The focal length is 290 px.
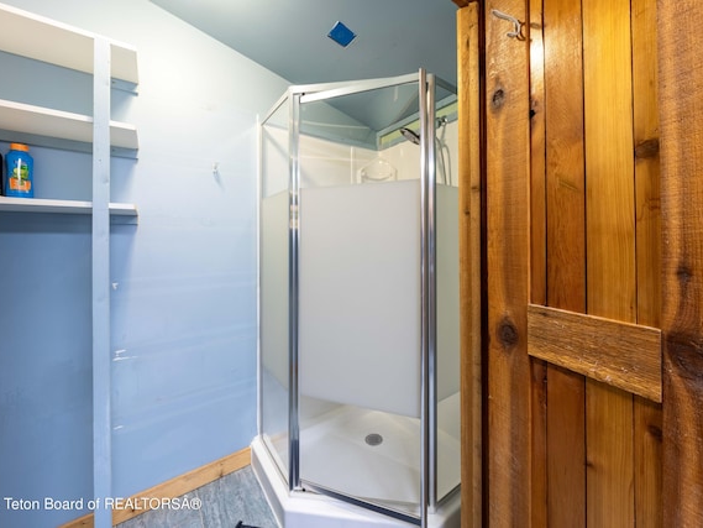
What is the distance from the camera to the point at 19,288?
111 cm

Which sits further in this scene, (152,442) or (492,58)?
(152,442)

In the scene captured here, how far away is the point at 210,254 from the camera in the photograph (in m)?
1.54

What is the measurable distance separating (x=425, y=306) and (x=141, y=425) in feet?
4.60

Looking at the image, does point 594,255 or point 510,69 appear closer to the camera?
point 594,255

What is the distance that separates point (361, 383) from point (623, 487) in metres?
0.86

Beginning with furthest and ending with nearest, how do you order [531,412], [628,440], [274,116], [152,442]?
[274,116] → [152,442] → [531,412] → [628,440]

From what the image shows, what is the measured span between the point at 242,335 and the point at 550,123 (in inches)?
62.8

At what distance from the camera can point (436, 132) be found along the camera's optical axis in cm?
121

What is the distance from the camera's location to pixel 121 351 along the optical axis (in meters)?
1.30

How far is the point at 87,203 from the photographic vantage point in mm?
1091

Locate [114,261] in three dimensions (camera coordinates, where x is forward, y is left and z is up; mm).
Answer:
(1292, 1052, 11)

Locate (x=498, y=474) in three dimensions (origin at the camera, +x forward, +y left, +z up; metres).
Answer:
(0.64, -0.32, -0.46)

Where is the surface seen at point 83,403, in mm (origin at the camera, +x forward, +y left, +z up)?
(1219, 1121, -584)

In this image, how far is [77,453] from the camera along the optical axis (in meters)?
1.21

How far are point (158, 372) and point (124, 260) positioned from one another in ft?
1.80

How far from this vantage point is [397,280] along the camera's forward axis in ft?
3.83

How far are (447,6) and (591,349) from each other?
4.69 ft

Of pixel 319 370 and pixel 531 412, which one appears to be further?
pixel 319 370

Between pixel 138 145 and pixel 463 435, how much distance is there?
5.52 feet

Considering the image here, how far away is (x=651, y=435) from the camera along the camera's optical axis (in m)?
0.44

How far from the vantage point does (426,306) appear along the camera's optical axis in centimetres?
112

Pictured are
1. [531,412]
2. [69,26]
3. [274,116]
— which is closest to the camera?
[531,412]
